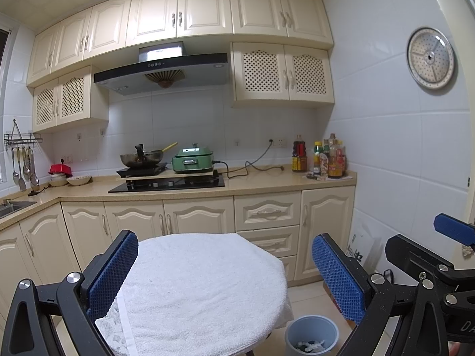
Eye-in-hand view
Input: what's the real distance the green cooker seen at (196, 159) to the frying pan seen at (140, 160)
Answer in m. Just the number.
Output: 0.37
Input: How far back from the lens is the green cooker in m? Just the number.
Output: 1.33
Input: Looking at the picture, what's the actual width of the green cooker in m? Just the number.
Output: 0.16
